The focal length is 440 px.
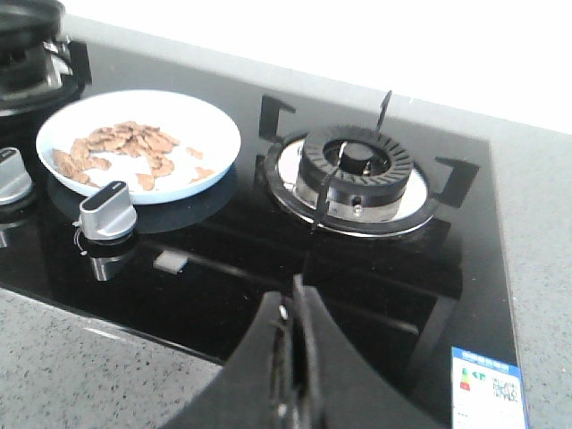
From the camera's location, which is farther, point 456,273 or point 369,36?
point 369,36

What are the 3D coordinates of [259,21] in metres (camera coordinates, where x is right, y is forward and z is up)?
(-0.035, 0.668, 0.277)

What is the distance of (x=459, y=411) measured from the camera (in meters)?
0.271

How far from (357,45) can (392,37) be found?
0.052 metres

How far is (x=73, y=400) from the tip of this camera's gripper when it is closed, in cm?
20.0

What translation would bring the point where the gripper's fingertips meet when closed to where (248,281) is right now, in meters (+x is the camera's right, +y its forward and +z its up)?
(-0.029, 0.214, -0.027)

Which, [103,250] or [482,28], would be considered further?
[482,28]

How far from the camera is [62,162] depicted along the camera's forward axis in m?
0.401

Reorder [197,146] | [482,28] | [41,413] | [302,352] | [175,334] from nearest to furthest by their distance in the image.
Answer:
[302,352] < [41,413] < [175,334] < [197,146] < [482,28]

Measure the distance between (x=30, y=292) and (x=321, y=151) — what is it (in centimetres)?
26.9

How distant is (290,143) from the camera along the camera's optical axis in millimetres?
480

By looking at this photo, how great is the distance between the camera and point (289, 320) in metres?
0.095

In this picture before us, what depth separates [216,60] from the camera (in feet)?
2.221

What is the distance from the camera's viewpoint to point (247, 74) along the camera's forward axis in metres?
0.650

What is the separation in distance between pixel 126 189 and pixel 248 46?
0.437 meters

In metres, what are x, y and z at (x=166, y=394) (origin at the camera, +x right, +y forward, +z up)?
(-0.069, 0.263, -0.113)

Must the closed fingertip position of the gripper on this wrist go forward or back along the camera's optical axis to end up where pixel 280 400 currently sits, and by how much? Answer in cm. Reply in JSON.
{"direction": "back", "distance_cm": 4.7}

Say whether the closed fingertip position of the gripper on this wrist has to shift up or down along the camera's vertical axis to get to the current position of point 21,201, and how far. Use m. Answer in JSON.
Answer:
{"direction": "up", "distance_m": 0.034}

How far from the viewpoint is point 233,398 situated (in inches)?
2.70

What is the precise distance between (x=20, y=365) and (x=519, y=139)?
60.4 cm

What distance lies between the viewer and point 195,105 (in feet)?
1.631

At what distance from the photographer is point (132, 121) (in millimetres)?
456

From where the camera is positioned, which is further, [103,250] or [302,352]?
[103,250]

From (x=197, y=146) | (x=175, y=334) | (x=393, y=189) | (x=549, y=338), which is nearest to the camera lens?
(x=175, y=334)

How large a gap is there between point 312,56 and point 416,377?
520 millimetres

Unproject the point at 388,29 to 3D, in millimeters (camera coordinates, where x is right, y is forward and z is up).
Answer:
(148, 622, 246)

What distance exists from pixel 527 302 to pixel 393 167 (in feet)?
0.528
